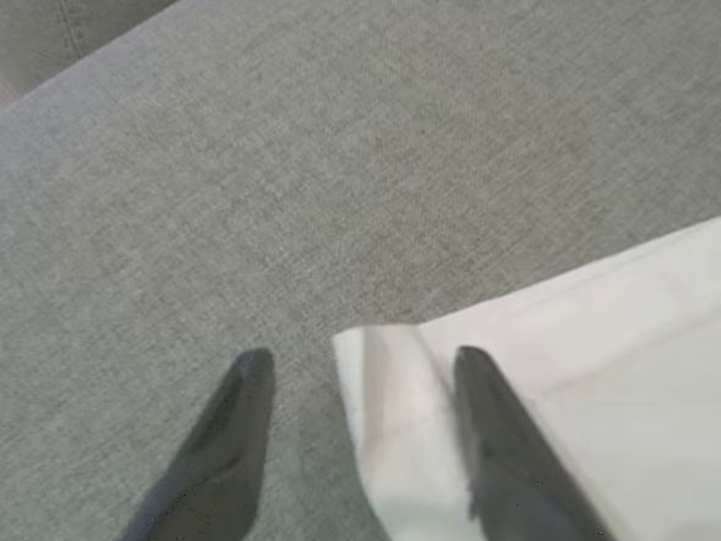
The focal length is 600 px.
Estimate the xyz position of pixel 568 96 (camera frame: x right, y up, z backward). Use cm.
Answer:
(4.7, 3.9, -13.6)

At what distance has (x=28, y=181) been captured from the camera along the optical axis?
0.463 ft

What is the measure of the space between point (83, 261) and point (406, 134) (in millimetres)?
76

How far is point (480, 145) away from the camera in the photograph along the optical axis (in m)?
0.133

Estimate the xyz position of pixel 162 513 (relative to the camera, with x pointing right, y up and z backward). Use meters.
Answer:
(-0.024, -0.030, -0.071)

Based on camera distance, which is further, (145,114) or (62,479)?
(145,114)

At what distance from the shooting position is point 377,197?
0.129 m

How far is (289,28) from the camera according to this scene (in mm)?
153

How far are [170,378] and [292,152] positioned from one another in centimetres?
5.6

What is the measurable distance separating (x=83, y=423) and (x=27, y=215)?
0.053 m

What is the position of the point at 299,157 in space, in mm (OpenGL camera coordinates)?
(-14, 25, -135)

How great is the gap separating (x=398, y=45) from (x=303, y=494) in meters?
0.105

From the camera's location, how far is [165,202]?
0.436 feet

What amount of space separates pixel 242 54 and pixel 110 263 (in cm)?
6.2

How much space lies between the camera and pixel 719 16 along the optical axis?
0.467ft

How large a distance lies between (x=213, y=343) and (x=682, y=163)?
0.106 m

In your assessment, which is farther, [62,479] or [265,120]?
[265,120]

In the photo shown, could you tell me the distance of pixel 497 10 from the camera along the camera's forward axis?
0.485ft

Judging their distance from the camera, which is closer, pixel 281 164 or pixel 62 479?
pixel 62 479

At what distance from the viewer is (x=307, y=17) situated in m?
0.154

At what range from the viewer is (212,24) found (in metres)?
0.157
